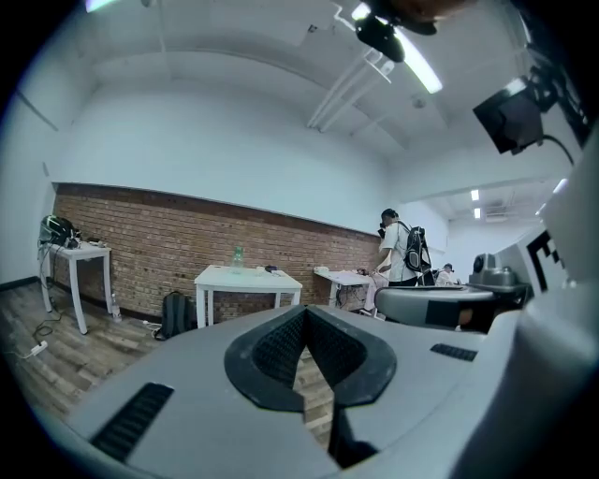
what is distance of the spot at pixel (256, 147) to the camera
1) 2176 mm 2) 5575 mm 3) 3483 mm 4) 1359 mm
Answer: 4
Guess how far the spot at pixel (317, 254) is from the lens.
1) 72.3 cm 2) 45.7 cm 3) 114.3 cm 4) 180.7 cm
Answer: 4
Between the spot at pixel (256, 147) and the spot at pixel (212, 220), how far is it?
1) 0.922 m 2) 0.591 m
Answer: 1
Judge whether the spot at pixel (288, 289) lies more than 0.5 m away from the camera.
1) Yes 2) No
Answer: 1
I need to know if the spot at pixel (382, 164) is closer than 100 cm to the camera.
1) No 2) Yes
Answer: 1
